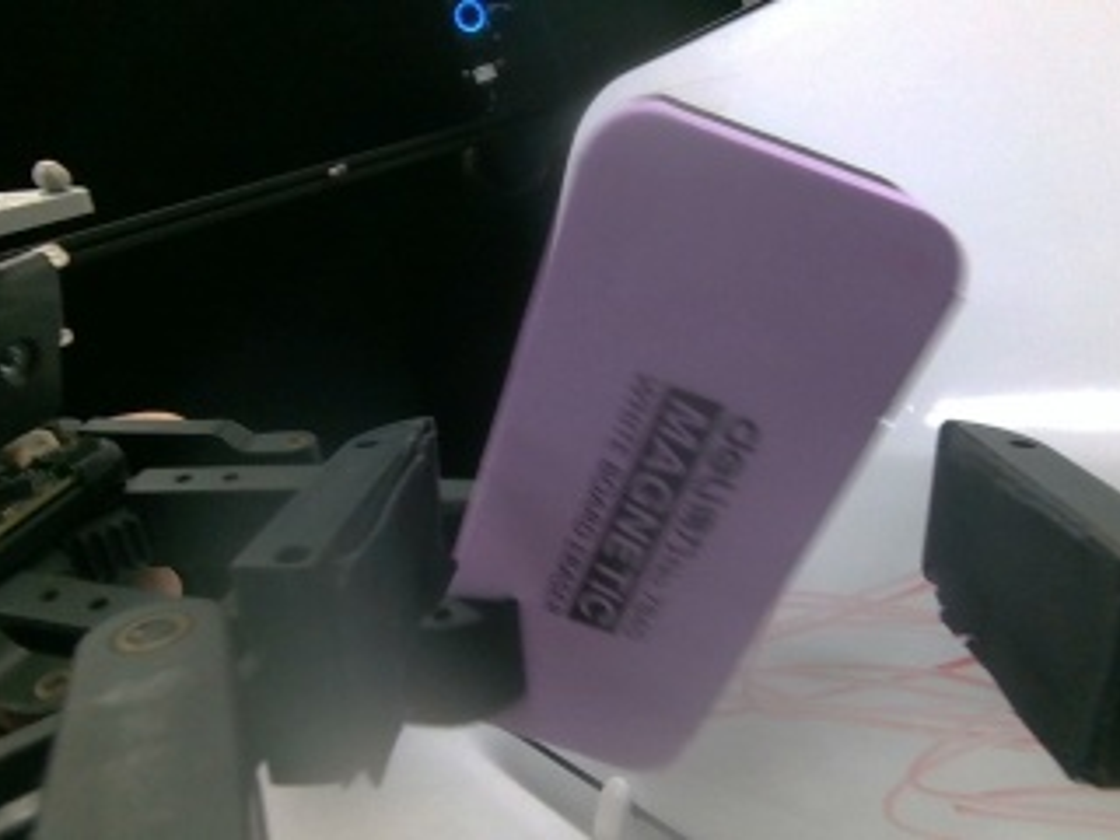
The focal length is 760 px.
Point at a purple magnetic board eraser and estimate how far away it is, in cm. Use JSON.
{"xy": [754, 271], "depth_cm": 9.6}
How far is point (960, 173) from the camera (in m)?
0.21
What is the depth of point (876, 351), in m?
0.10
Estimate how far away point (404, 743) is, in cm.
36.2
